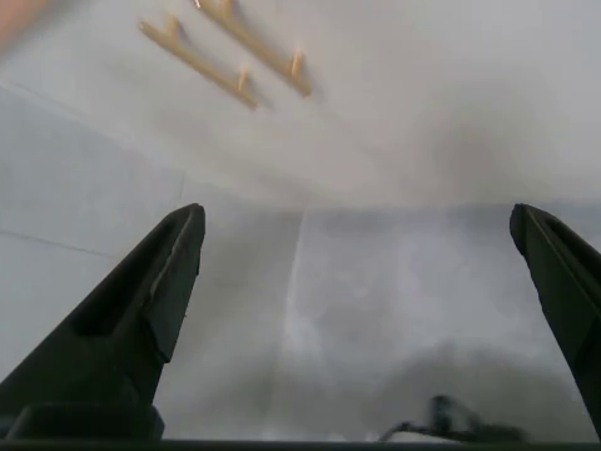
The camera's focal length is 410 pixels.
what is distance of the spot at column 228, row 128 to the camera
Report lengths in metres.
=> 0.545 metres
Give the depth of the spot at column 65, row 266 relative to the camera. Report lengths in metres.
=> 0.702 metres
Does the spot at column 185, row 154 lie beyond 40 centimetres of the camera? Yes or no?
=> yes
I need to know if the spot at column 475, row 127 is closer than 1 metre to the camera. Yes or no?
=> yes
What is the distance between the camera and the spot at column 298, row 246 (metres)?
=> 1.062 metres
